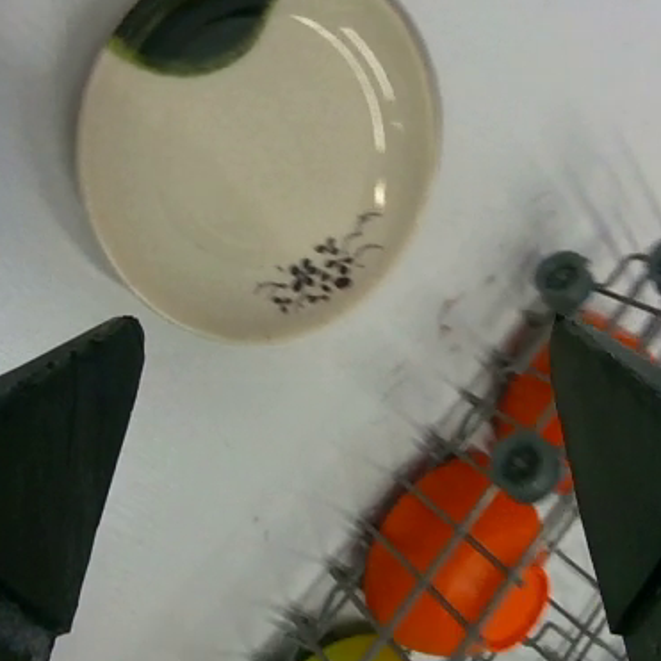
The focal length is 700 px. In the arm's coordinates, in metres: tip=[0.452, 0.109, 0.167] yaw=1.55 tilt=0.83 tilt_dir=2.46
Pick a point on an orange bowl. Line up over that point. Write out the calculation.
Orange bowl: pixel (455, 487)
Going straight down, the gripper lands at: (148, 244)
Offset right in the image ≈ 0.149 m
Offset up in the image ≈ -0.147 m
Image right, in the arm's axes = (cos(yaw), sin(yaw)) = (cos(1.55), sin(1.55)) = (0.021, 1.000)
Image up, in the arm's axes = (-sin(yaw), cos(yaw)) = (-1.000, 0.021)
Move = offset right × image right + offset up × image up = 0.149 × (0.021, 1.000) + (-0.147) × (-1.000, 0.021) = (0.150, 0.146) m
Target = tip + move = (0.452, 0.109) + (0.150, 0.146) = (0.602, 0.255) m
Distance to move = √(0.150² + 0.146²) = 0.209 m
Lined up before moving (within 0.02 m)? 0.209 ≥ 0.02, so no
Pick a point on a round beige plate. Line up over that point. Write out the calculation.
Round beige plate: pixel (261, 132)
Going straight down, the gripper lands at: (148, 244)
Offset right in the image ≈ 0.051 m
Offset up in the image ≈ 0.038 m
Image right, in the arm's axes = (cos(yaw), sin(yaw)) = (cos(1.55), sin(1.55)) = (0.021, 1.000)
Image up, in the arm's axes = (-sin(yaw), cos(yaw)) = (-1.000, 0.021)
Move = offset right × image right + offset up × image up = 0.051 × (0.021, 1.000) + 0.038 × (-1.000, 0.021) = (-0.037, 0.052) m
Target = tip + move = (0.452, 0.109) + (-0.037, 0.052) = (0.415, 0.161) m
Distance to move = √((-0.037)² + 0.052²) = 0.064 m
Lined up before moving (within 0.02 m)? 0.064 ≥ 0.02, so no
